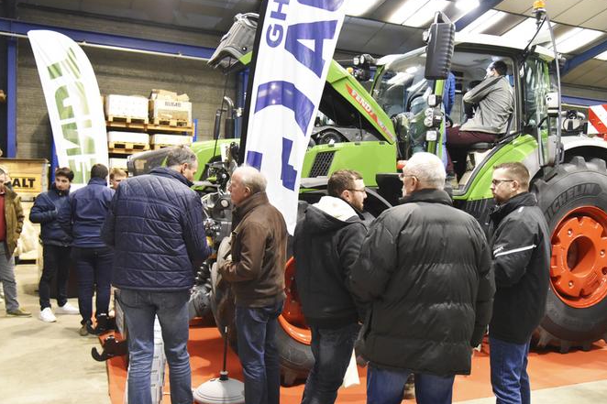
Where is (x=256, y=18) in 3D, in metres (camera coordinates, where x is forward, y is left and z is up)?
(4.82, 0.41, 1.61)

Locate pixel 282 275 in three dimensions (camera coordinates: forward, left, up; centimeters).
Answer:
(318, 12, -43)

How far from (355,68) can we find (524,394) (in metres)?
3.67

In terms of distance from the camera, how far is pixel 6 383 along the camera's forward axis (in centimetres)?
405

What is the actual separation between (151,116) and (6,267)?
16.7 feet

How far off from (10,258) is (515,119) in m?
5.44

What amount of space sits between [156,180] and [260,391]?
1.33 meters

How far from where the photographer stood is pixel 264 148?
3.55 metres

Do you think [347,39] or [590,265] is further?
[347,39]

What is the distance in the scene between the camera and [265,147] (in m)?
3.55

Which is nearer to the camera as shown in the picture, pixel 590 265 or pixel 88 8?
pixel 590 265

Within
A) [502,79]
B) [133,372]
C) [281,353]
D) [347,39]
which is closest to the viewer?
[133,372]

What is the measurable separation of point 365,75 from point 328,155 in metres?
1.56

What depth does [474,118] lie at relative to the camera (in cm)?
499

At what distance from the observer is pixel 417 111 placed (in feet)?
16.5

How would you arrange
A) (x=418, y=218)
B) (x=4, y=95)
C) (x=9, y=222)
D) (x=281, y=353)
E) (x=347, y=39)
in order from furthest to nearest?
(x=347, y=39) > (x=4, y=95) > (x=9, y=222) > (x=281, y=353) > (x=418, y=218)

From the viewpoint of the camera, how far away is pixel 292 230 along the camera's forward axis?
3.57m

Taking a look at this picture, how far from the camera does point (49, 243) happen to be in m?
5.69

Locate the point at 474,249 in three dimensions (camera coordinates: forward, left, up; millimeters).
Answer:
(2344, -734, -205)

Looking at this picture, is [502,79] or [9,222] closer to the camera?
[502,79]

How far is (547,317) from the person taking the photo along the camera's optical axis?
471 cm

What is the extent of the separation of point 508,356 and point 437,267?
969mm

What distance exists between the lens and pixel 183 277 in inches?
118
